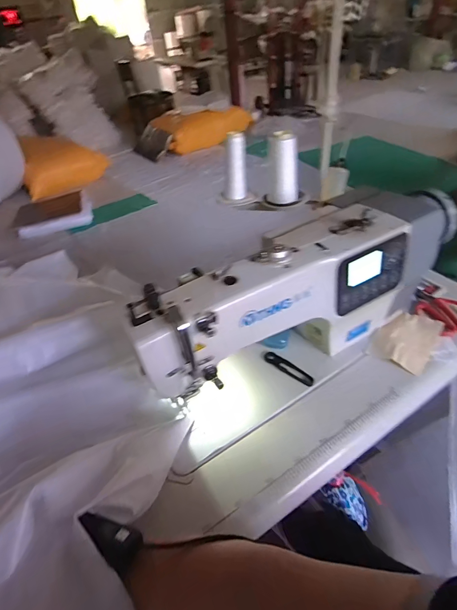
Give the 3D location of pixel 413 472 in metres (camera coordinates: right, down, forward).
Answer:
(0.490, 0.443, 0.916)

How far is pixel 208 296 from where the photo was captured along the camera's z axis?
445 mm

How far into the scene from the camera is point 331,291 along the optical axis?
0.520 m

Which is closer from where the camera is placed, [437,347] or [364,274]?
[364,274]

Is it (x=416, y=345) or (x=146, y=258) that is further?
(x=146, y=258)

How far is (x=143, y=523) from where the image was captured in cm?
43.8

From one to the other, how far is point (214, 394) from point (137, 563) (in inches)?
11.28

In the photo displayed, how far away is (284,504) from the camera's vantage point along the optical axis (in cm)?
47.7

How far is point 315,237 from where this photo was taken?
0.535 meters

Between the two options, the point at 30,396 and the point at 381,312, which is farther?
the point at 381,312

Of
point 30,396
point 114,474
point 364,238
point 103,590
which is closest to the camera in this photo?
point 103,590

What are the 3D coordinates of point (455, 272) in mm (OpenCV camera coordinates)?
(1239, -182, 1872)

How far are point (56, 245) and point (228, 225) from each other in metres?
1.211

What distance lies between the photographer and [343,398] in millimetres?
572

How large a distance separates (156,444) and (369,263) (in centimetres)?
41.8

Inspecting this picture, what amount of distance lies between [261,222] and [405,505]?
1.885 m

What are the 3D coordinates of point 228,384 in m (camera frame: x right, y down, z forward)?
(0.000, 0.143, 0.622)

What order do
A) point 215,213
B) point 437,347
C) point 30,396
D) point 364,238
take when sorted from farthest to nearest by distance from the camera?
point 215,213 → point 437,347 → point 30,396 → point 364,238

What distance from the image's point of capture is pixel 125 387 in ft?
2.226

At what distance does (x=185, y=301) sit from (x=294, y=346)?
0.292 metres

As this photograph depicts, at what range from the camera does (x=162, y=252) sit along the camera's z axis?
260.3 centimetres

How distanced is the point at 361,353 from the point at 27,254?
86.98 inches

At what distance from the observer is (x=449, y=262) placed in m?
1.865
